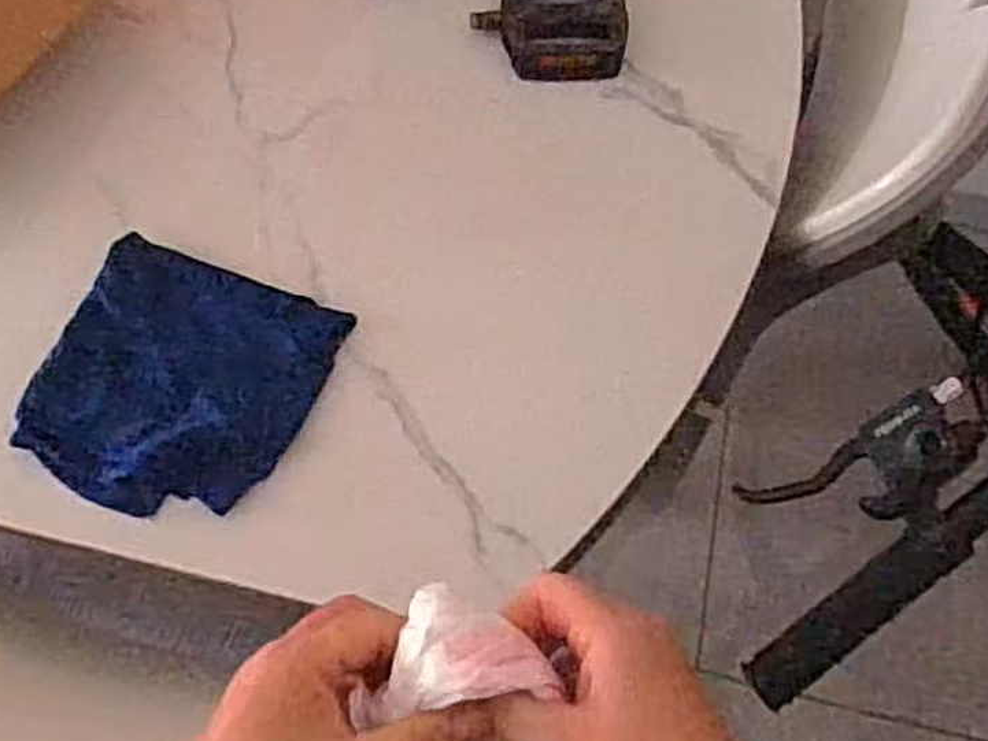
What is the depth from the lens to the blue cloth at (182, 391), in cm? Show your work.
Opposite edges: (232, 271), (112, 511)
Physical span across the view ≈ 16.2 cm
Span in the image = √((232 - 112)² + (511 - 271)²) = 268 px
Focal length ≈ 1020 px
Distance from the camera = focal length × physical span / span in the image = 1020 × 16.2 / 268 = 61.7 cm
